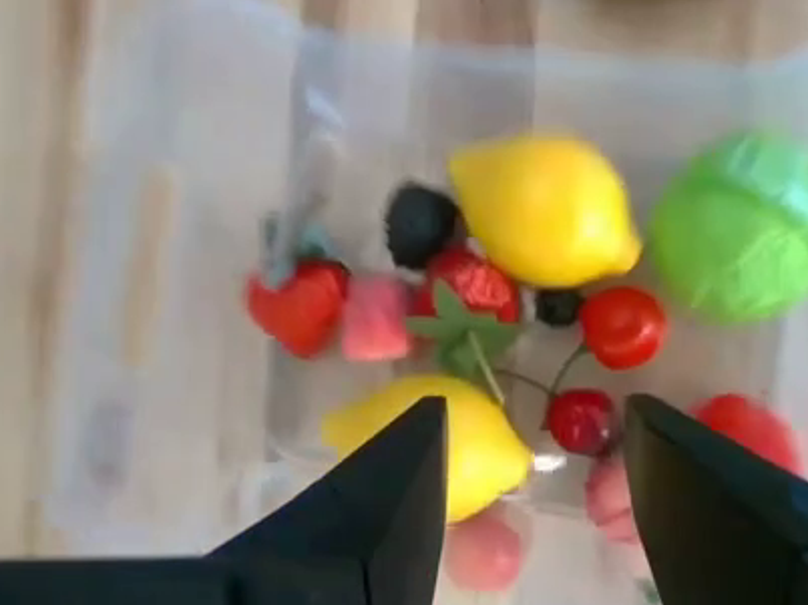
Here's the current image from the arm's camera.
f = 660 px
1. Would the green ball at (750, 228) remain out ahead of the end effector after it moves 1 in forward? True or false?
true
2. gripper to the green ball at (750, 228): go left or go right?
right
